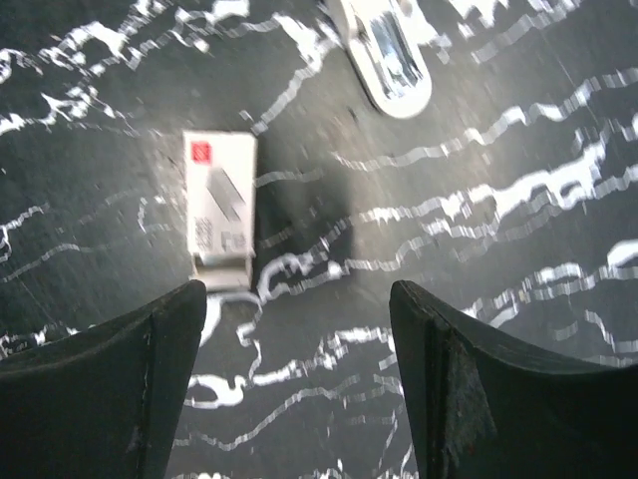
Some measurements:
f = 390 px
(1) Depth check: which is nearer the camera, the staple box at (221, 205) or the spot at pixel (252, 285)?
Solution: The staple box at (221, 205)
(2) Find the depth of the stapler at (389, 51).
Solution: 175mm
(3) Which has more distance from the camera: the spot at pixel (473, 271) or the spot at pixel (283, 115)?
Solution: The spot at pixel (473, 271)
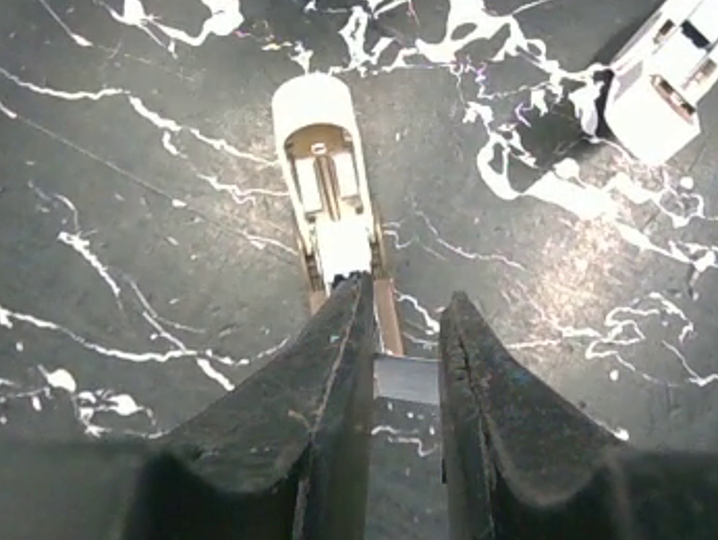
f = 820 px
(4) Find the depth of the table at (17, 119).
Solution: 273mm
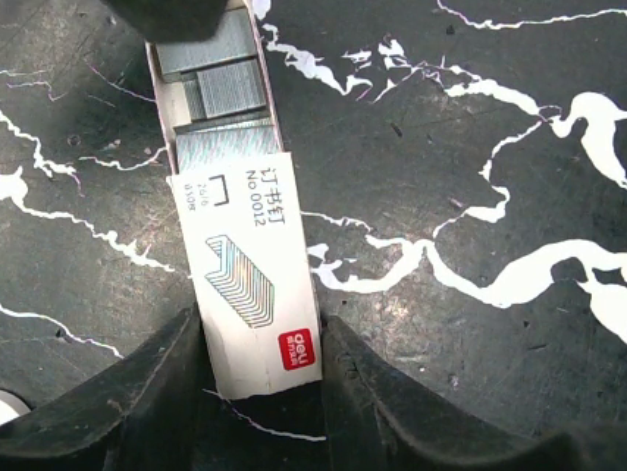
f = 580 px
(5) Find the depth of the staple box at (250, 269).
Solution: 131mm
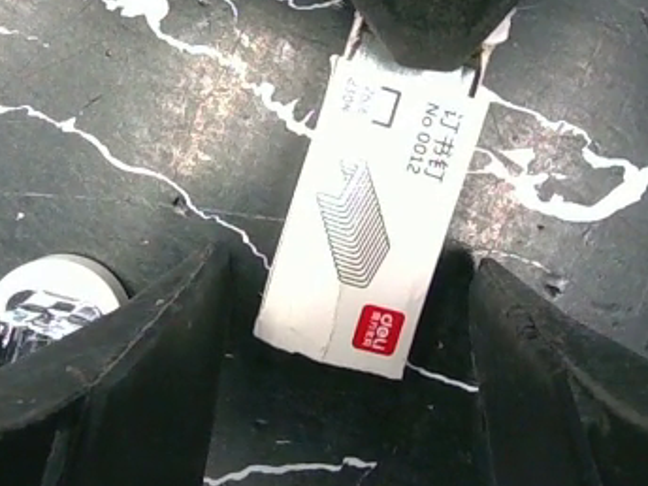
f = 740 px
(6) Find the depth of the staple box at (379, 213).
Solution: 135mm
